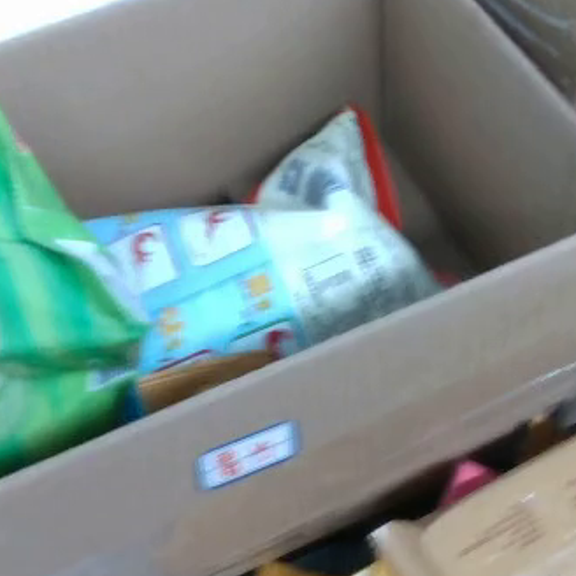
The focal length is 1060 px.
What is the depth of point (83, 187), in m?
0.534
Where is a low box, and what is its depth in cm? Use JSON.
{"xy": [283, 434], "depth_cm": 37.9}
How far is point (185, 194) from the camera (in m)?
0.571
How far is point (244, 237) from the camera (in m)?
0.497
